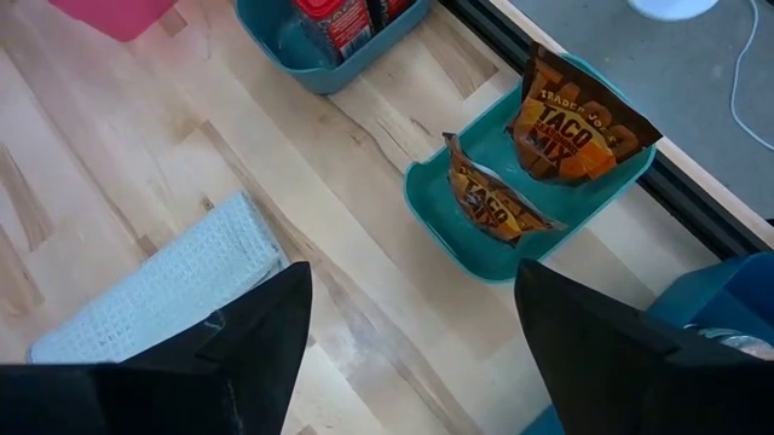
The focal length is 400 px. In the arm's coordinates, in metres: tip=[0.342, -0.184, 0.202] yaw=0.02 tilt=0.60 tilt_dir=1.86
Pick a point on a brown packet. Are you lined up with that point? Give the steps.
Brown packet: at (578, 131)
Where the gripper would land if it went straight down: (445, 295)
Offset right in the image ~ 0.084 m
Offset up in the image ~ 0.094 m
Image right, in the arm's axes = (cos(yaw), sin(yaw)) = (cos(0.02), sin(0.02)) = (1.000, 0.020)
Image up, in the arm's axes = (-sin(yaw), cos(yaw)) = (-0.020, 1.000)
Move = offset right * image right + offset up * image up = 0.084 * (1.000, 0.020) + 0.094 * (-0.020, 1.000) = (0.082, 0.096) m
Goal = tip + move = (0.342, -0.184) + (0.082, 0.096) = (0.424, -0.088) m
Length of the move = sqrt(0.082**2 + 0.096**2) = 0.126 m
Lined up (within 0.02 m)? 0.126 >= 0.02, so no
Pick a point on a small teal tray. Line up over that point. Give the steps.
Small teal tray: at (270, 18)
Where the gripper would land if it went straight down: (445, 295)
Offset right in the image ~ -0.143 m
Offset up in the image ~ 0.234 m
Image right, in the arm's axes = (cos(yaw), sin(yaw)) = (cos(0.02), sin(0.02)) = (1.000, 0.020)
Image up, in the arm's axes = (-sin(yaw), cos(yaw)) = (-0.020, 1.000)
Move = offset right * image right + offset up * image up = -0.143 * (1.000, 0.020) + 0.234 * (-0.020, 1.000) = (-0.148, 0.231) m
Goal = tip + move = (0.342, -0.184) + (-0.148, 0.231) = (0.194, 0.047) m
Length of the move = sqrt((-0.148)**2 + 0.231**2) = 0.274 m
Already lined up (within 0.02 m)? 0.274 >= 0.02, so no
